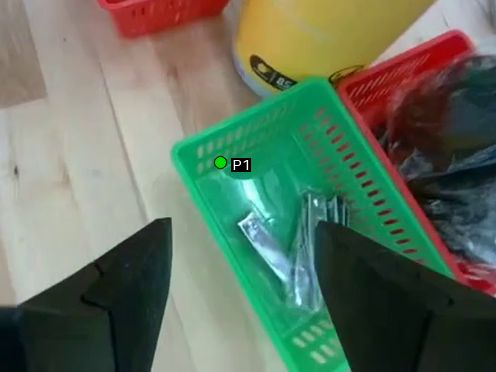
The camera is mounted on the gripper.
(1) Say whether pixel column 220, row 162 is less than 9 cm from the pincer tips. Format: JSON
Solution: {"value": false}
